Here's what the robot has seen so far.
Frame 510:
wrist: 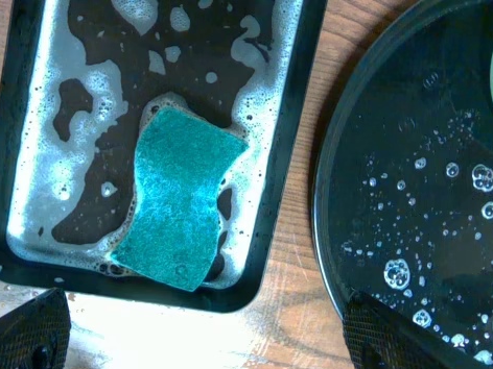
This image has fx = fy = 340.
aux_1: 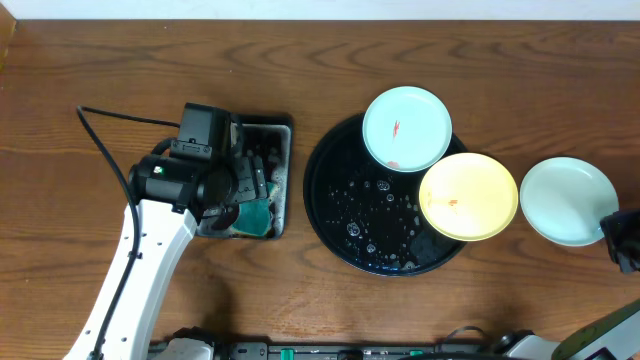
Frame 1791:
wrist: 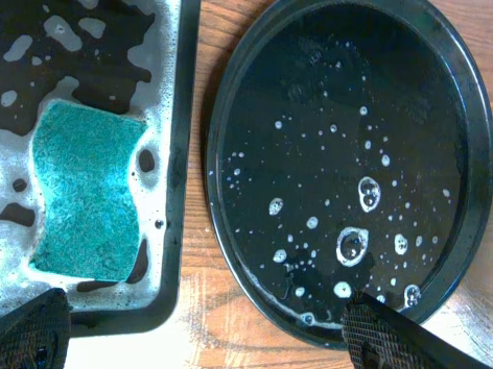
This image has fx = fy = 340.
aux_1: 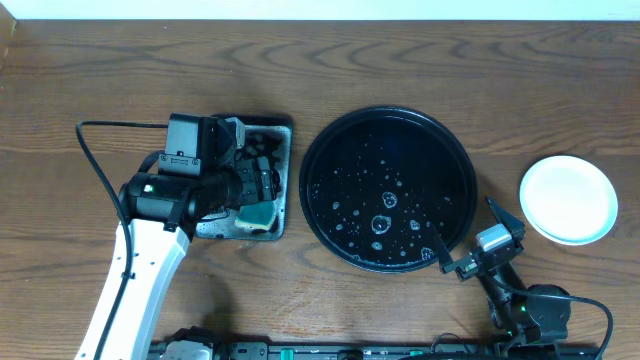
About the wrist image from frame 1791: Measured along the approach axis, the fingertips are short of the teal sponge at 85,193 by 0.132 meters.
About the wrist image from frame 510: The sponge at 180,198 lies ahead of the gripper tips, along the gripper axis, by 0.134 meters.
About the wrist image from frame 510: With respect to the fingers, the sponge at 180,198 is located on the left.
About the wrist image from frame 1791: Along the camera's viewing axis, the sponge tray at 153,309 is 0.263 meters out.
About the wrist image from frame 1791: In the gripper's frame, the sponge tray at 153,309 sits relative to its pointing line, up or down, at 0.128 meters down.
